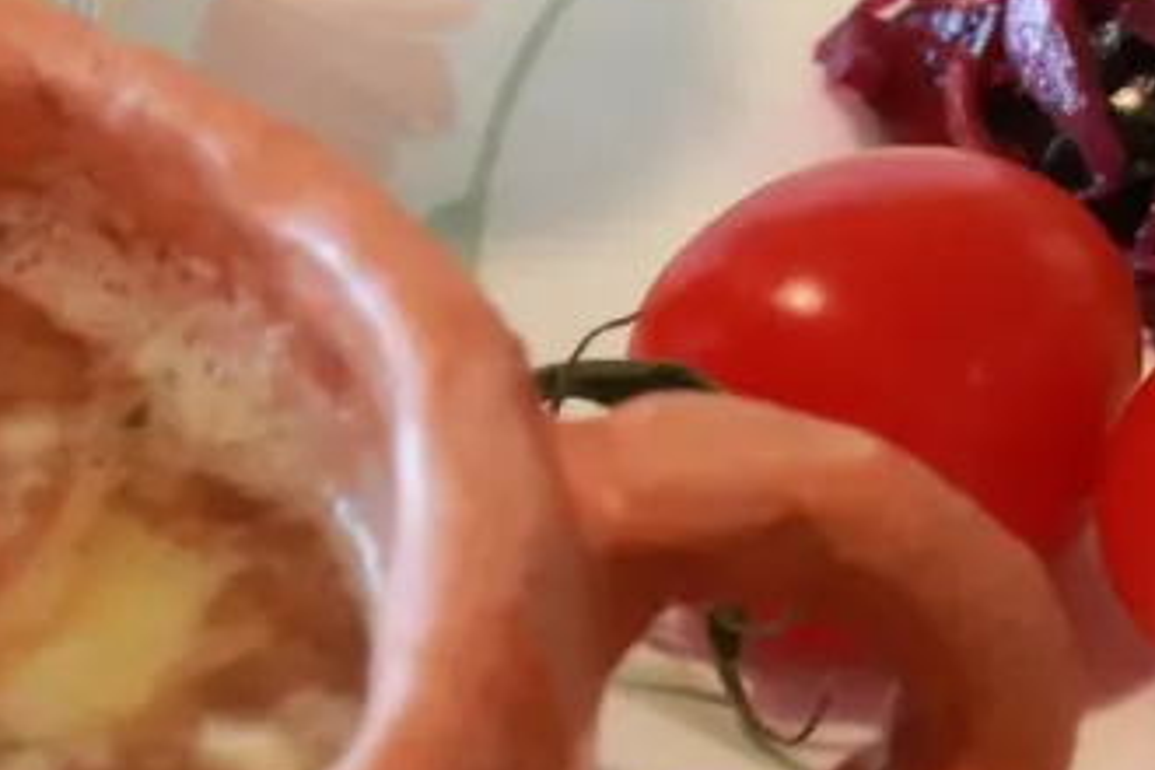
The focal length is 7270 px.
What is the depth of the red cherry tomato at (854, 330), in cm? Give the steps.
Opposite edges: (668, 262), (1098, 480)
Real size ≈ 2.8 cm
Size in pixels = √((1098 - 668)² + (480 - 262)²) = 482 px
Distance from the camera = focal length × real size / size in pixels = 7270 × 2.8 / 482 = 42.2 cm
